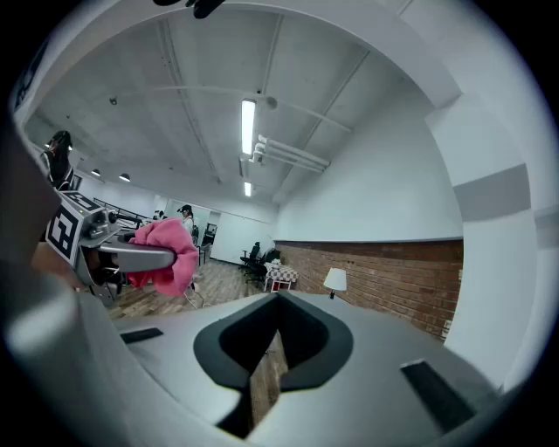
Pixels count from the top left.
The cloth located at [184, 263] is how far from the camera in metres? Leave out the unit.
0.16
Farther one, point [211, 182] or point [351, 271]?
point [211, 182]
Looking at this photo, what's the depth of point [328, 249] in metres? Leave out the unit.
1.84
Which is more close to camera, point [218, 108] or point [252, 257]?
point [218, 108]
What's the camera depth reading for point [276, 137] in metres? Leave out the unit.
2.28
